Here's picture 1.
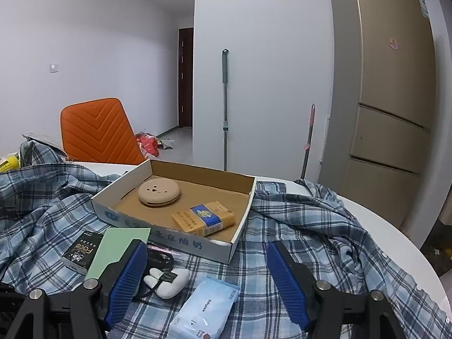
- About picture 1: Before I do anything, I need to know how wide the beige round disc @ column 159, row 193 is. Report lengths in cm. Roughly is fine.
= 8
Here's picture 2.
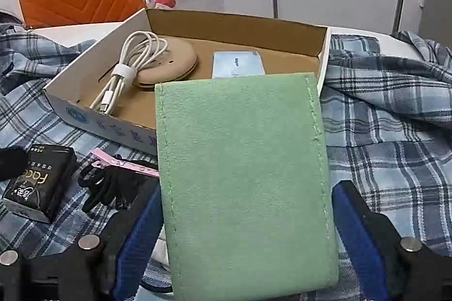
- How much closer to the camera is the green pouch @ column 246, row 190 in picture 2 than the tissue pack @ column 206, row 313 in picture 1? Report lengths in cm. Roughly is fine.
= 5
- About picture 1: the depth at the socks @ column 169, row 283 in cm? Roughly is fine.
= 19
